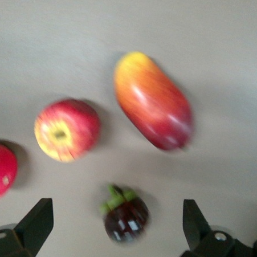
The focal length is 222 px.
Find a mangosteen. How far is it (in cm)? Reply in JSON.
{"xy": [126, 214], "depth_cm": 26.9}
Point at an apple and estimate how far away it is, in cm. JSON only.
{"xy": [66, 129], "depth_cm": 23.2}
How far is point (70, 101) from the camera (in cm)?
24.3
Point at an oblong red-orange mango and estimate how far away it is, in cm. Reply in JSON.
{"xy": [152, 109], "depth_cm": 22.7}
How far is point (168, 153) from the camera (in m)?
0.295
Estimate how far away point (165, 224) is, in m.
0.320
